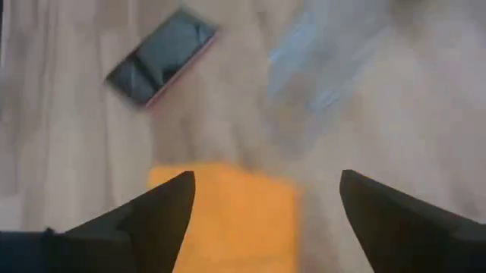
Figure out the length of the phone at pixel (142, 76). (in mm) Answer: Around 151 millimeters, longest side.
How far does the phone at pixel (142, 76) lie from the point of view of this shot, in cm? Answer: Around 32.6 centimeters.
